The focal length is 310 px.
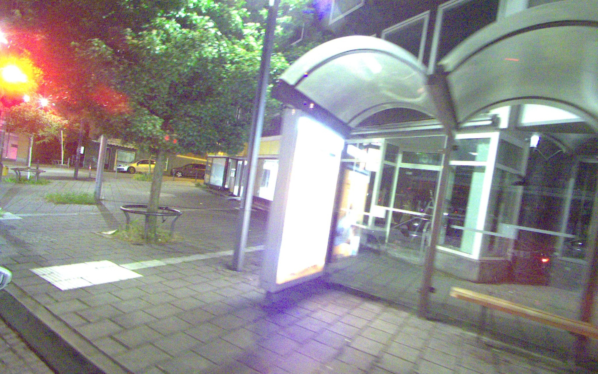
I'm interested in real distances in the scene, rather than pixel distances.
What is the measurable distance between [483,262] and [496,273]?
67 centimetres

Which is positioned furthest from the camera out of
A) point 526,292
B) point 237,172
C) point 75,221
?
point 237,172

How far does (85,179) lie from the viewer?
18515mm

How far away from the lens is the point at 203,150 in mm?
6562

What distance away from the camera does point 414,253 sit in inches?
312

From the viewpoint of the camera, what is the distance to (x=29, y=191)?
37.0 ft

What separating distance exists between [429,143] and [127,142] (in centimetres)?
681

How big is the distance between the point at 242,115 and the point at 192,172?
26.9 m

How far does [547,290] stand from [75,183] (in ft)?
62.5

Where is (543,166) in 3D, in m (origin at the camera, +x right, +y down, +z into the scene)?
(5.20, -0.60, 6.56)

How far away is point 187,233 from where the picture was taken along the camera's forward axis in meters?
7.42

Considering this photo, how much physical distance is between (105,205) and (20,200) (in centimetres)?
212

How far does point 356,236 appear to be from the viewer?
29.8 ft

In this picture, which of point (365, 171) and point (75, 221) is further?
point (365, 171)

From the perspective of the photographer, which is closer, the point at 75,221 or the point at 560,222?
the point at 560,222

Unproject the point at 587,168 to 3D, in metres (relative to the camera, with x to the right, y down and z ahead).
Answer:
(7.55, -0.68, 8.08)

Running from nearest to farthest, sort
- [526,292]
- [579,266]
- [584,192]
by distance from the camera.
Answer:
1. [526,292]
2. [579,266]
3. [584,192]

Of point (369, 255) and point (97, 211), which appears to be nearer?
point (369, 255)

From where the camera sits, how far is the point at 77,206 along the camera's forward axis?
9403 millimetres

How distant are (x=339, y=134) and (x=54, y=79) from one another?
4952 millimetres

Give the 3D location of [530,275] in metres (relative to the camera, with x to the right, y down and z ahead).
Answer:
(4.94, 1.65, 6.60)

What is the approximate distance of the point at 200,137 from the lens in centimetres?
616

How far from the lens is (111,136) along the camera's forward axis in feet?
18.9
